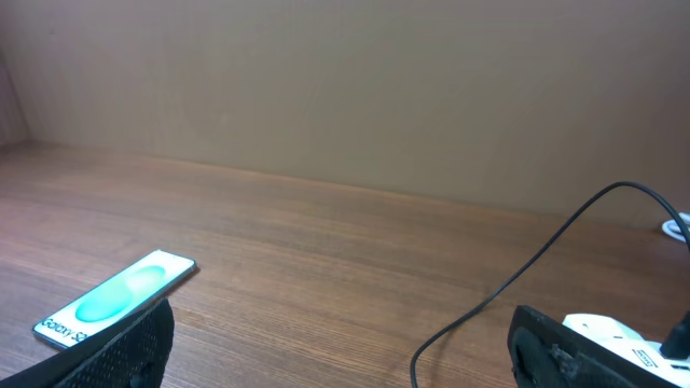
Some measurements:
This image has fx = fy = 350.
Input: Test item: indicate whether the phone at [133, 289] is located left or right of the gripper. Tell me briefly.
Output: In the photo, the phone at [133, 289] is found to the left of the gripper.
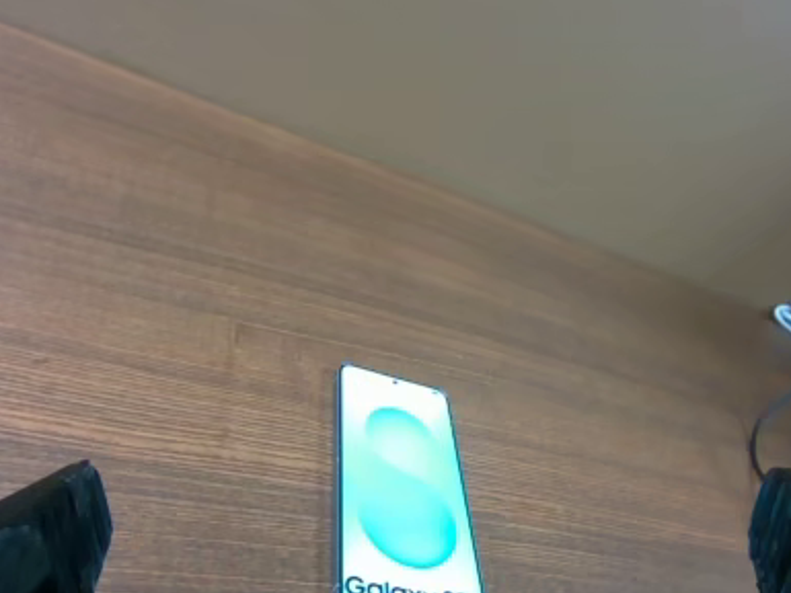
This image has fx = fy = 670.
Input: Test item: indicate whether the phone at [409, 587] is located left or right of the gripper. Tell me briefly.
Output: In the photo, the phone at [409, 587] is found to the left of the gripper.
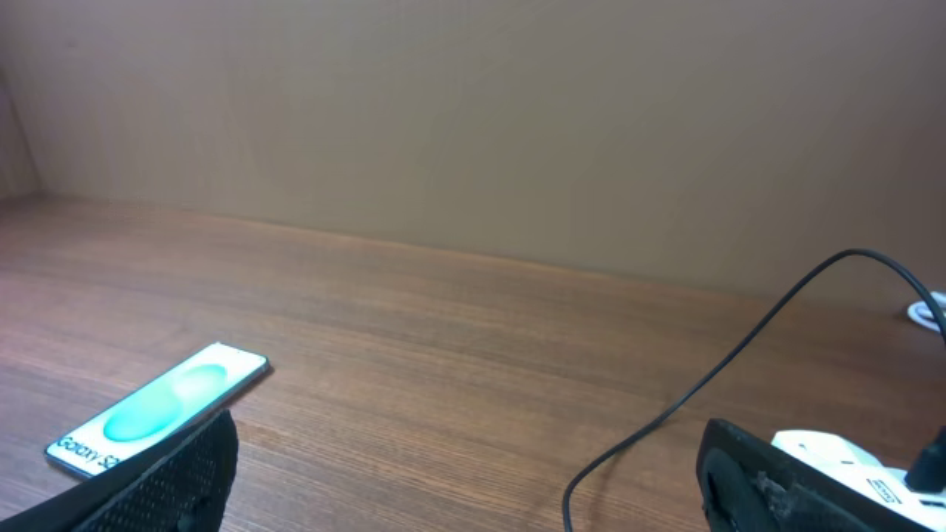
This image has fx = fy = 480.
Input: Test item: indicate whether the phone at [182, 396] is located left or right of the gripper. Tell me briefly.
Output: In the photo, the phone at [182, 396] is found to the left of the gripper.
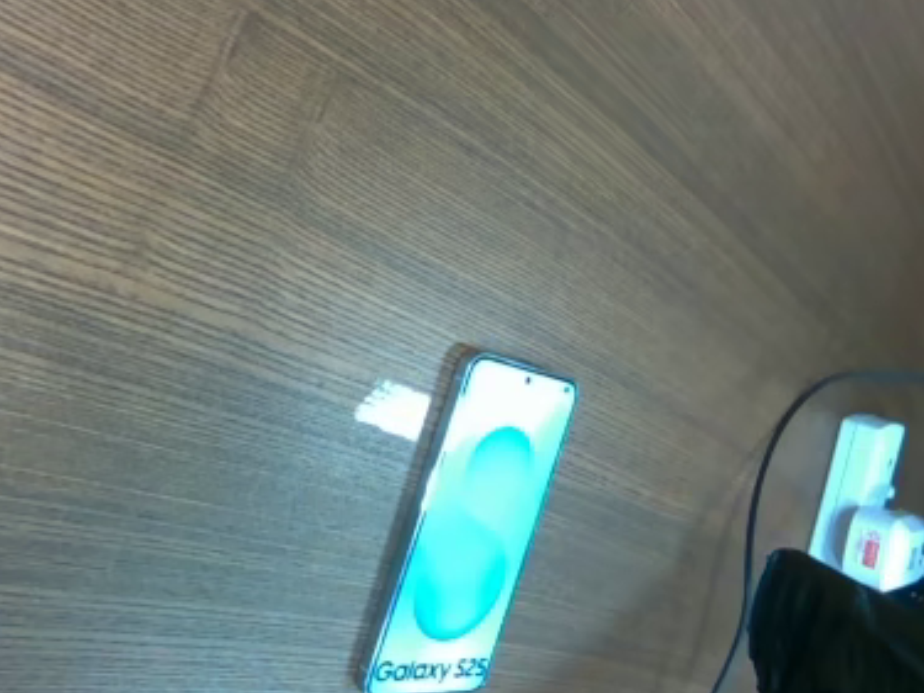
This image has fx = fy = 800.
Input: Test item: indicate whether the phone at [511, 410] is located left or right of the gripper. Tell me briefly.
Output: In the photo, the phone at [511, 410] is found to the right of the gripper.
